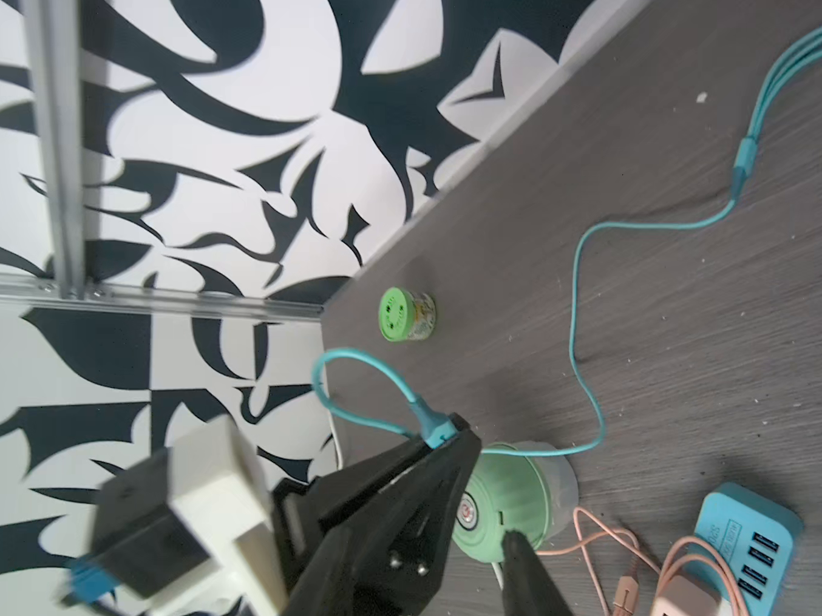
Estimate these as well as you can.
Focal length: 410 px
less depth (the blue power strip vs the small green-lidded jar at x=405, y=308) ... the blue power strip
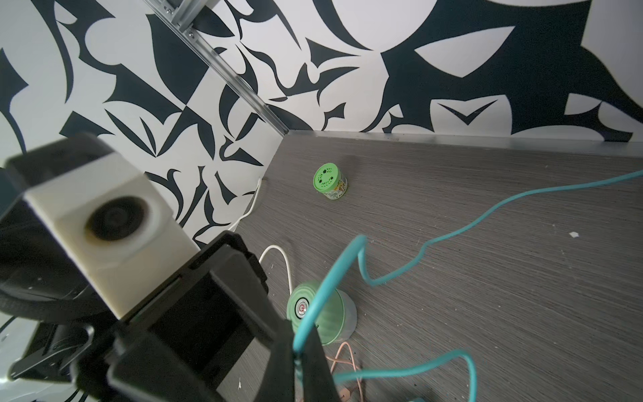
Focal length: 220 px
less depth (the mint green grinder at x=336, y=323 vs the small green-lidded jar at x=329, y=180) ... the mint green grinder
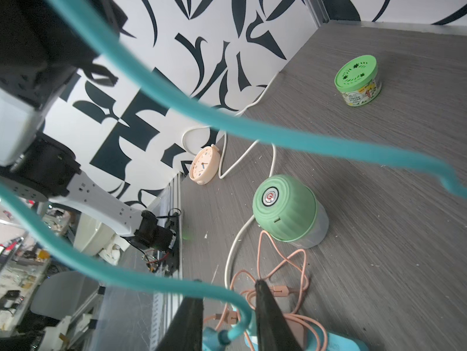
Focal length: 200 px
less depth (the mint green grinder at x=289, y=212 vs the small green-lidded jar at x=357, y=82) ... the mint green grinder
